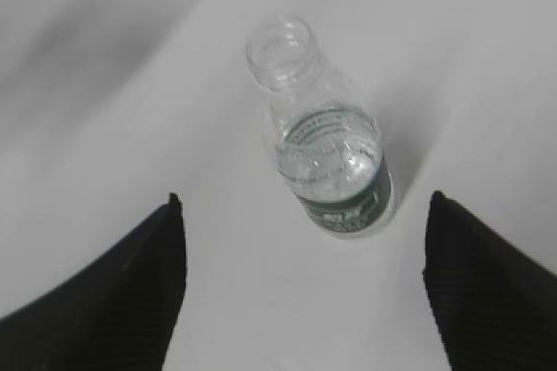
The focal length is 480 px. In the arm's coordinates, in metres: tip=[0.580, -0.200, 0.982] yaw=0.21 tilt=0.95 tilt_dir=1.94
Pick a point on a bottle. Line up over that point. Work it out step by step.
Bottle: pixel (321, 136)
Going straight down, the gripper lands at: (370, 327)
Error right in the picture ≈ -0.011 m
Error up in the picture ≈ 0.080 m
Picture right, in the arm's axes = (cos(yaw), sin(yaw)) = (cos(0.21), sin(0.21)) = (0.978, 0.208)
Picture up, in the arm's axes = (-sin(yaw), cos(yaw)) = (-0.208, 0.978)
Move = error right × picture right + error up × picture up = -0.011 × (0.978, 0.208) + 0.080 × (-0.208, 0.978) = (-0.027, 0.076) m
New position = tip + move = (0.580, -0.200) + (-0.027, 0.076) = (0.553, -0.124) m
Distance to move = √((-0.027)² + 0.076²) = 0.081 m
Lined up already (within 0.02 m)? 0.081 ≥ 0.02, so no
